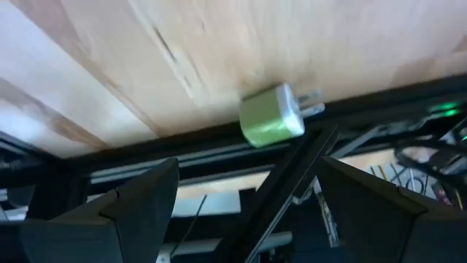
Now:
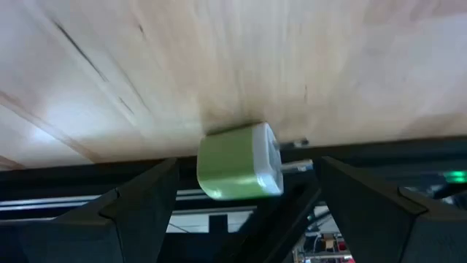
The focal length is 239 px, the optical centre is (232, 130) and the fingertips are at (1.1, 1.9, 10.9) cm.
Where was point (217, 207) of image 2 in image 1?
[257, 160]
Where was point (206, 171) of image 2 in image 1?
[247, 123]
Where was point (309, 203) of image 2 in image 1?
[325, 143]
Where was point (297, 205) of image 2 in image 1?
[314, 147]
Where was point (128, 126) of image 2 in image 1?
[187, 99]
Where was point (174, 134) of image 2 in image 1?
[220, 103]
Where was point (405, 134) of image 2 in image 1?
[395, 82]
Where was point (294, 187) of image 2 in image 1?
[312, 131]
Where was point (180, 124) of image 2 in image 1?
[224, 94]
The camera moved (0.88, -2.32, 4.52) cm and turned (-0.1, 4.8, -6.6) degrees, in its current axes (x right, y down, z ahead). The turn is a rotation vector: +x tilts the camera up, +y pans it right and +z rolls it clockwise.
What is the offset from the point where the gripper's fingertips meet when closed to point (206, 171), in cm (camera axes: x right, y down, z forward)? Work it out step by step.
In image 1: (247, 123)
Lens distortion: small
Corrected for the turn = (247, 123) rotated by (0.1, -4.8, 6.6) degrees = (228, 123)
Disparity in y = 123 − 171 = -48 px
Pixels from centre = 123 − 130 = -7 px
Depth = (focal length × move down − pixels from centre × move ahead) ÷ disparity = (239 × (-2.32) − (-7) × 4.52) ÷ (-48) = (-554.48 − (-31.64)) ÷ (-48) = -522.84 ÷ (-48) = 10.9 cm
Right of the camera = (x − centre x) × depth ÷ focal length = (206 − 232) × 10.9 ÷ 239 = -1.2 cm
Down from the camera = (y − centre y) × depth ÷ focal length = (171 − 130) × 10.9 ÷ 239 = 1.9 cm
Offset = (right, down, depth) − fingertips = (-1.2, 1.9, 10.9) − (1.1, 1.9, 10.9) = (-2.3, 0.0, 0.0) cm
Between the fingers? maybe
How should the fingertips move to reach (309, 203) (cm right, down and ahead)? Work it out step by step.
In image 1: (325, 143)
Lens distortion: small
Corrected for the turn = (325, 143) rotated by (0.1, -4.8, 6.6) degrees = (301, 151)
Disparity in y = 151 − 203 = -52 px
Pixels from centre = 151 − 130 = 21 px
Depth = (focal length × move down − pixels from centre × move ahead) ÷ disparity = (239 × (-2.32) − 21 × 4.52) ÷ (-52) = (-554.48 − 94.92) ÷ (-52) = -649.4 ÷ (-52) = 12.5 cm
Right of the camera = (x − centre x) × depth ÷ focal length = (309 − 232) × 12.5 ÷ 239 = 4.0 cm
Down from the camera = (y − centre y) × depth ÷ focal length = (203 − 130) × 12.5 ÷ 239 = 3.8 cm
Offset = (right, down, depth) − fingertips = (4.0, 3.8, 12.5) − (1.1, 1.9, 10.9) = (2.9, 1.9, 1.6) cm
Between the fingers? no
